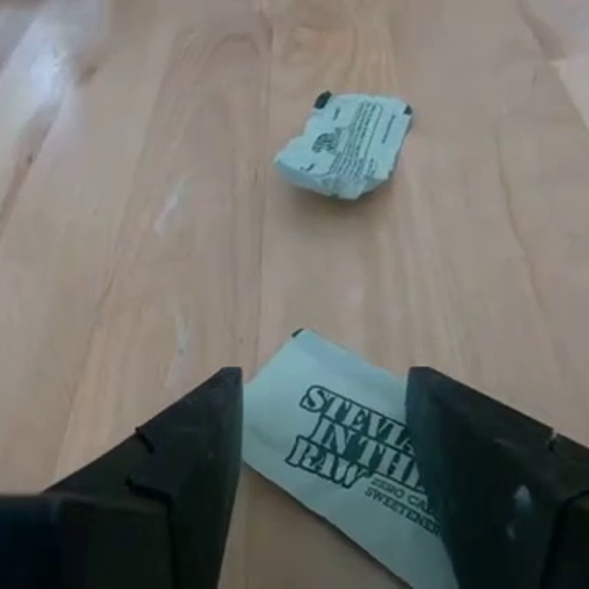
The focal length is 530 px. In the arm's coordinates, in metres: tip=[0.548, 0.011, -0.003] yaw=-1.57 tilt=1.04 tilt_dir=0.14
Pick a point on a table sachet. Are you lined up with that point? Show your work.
Table sachet: pixel (360, 458)
Spot straight below the gripper: (329, 407)
Offset right in the image ~ 0.005 m
Offset up in the image ~ -0.012 m
Image right, in the arm's axes = (cos(yaw), sin(yaw)) = (cos(-1.57), sin(-1.57)) = (0.001, -1.000)
Image up, in the arm's axes = (-sin(yaw), cos(yaw)) = (1.000, 0.001)
Move = offset right * image right + offset up * image up = 0.005 * (0.001, -1.000) + (-0.012) * (1.000, 0.001) = (-0.012, -0.005) m
New position = tip + move = (0.548, 0.011) + (-0.012, -0.005) = (0.536, 0.006) m
Distance to move = sqrt((-0.012)**2 + (-0.005)**2) = 0.013 m
Lined up (within 0.02 m)? 0.013 < 0.02, so yes
